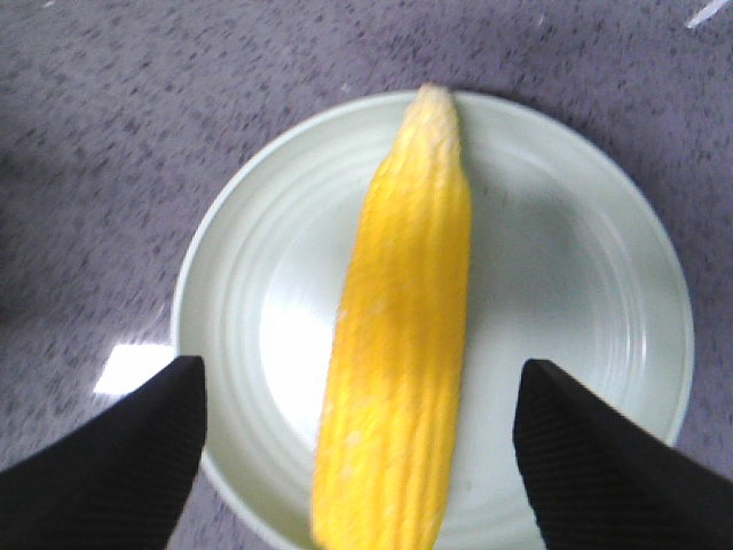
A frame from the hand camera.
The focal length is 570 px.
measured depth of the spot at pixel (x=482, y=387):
24 cm.
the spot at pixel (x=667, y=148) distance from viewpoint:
24 cm.
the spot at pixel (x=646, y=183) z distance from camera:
24 cm.
